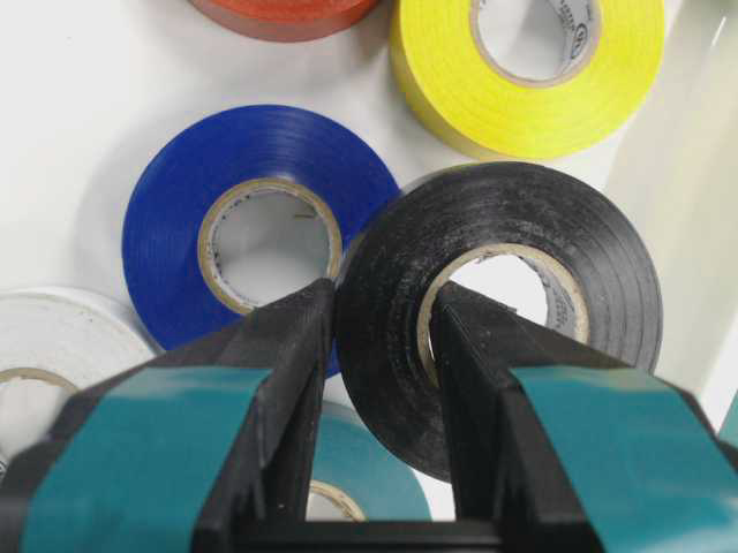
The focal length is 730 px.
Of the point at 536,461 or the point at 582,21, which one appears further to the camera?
the point at 582,21

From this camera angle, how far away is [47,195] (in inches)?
8.07

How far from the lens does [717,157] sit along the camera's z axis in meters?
0.223

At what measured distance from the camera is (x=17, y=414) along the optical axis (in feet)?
0.647

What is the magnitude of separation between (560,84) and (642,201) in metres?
0.049

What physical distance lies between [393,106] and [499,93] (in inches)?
1.27

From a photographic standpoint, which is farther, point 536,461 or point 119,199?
point 119,199

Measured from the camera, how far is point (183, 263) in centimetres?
19.1

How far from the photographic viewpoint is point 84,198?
0.206m

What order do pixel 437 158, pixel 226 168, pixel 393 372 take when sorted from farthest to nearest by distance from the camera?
1. pixel 437 158
2. pixel 226 168
3. pixel 393 372

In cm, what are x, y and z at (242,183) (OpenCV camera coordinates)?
(-3.0, -2.3, 19.3)

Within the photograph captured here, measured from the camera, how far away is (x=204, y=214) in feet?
0.629

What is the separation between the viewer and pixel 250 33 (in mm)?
205

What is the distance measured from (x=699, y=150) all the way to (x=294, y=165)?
0.409ft

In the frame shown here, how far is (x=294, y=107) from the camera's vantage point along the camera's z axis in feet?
0.630

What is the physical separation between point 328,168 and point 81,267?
7.6 centimetres

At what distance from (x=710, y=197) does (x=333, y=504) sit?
0.146 metres

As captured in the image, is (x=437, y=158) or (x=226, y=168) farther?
(x=437, y=158)

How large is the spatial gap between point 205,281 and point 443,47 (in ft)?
0.290

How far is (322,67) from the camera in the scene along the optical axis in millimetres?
212

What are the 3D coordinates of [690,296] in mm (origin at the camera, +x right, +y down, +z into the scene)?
(103, 8, 226)

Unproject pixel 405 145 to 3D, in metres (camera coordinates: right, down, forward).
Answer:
(0.014, -0.037, 0.215)

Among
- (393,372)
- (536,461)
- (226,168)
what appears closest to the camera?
(536,461)
